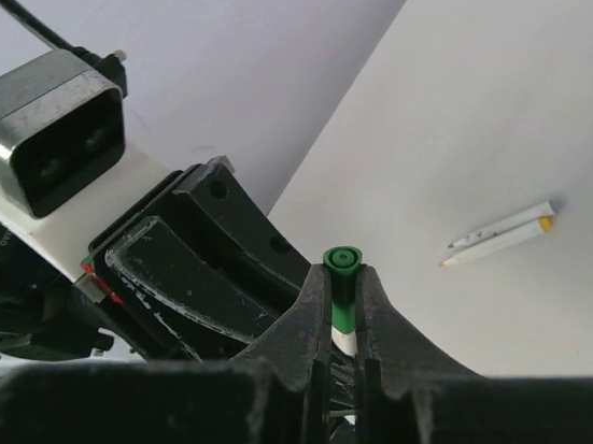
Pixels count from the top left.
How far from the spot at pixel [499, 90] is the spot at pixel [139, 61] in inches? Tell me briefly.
That's roughly 17.8 inches.
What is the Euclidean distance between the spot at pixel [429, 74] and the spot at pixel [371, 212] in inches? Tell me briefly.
I get 7.6 inches.
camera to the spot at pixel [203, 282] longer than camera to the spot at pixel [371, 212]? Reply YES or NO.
NO.
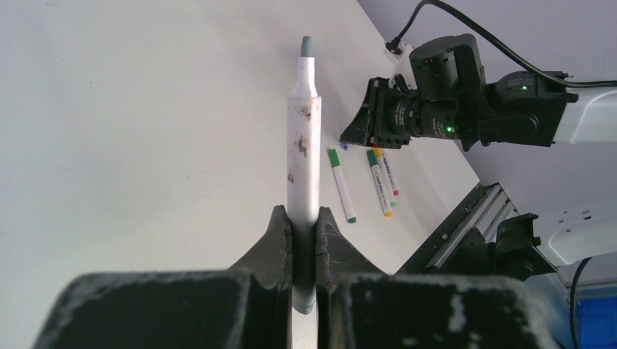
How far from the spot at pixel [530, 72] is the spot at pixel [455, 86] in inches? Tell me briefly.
That's roughly 3.3 inches.
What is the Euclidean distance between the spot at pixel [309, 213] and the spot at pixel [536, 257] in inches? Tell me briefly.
I get 19.0 inches.
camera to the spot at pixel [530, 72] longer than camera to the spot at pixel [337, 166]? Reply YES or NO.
NO.
